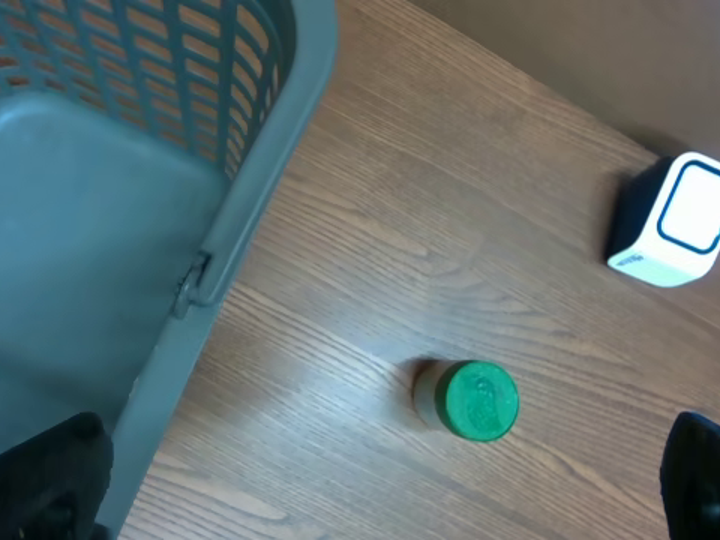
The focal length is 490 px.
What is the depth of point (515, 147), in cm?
55.0
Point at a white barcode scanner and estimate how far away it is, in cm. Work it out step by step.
Position in the image: (680, 201)
Edge pixels: (645, 279), (700, 154)
Span in pixels = √((700 − 645)² + (279 − 154)²) = 137 px
Physical span ≈ 13.8 cm
Distance = focal length × physical span ÷ span in pixels = 490 × 13.8 ÷ 137 = 49.4 cm
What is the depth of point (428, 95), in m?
0.539
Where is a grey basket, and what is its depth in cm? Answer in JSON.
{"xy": [90, 120], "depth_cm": 44.9}
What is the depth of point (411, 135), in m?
0.526
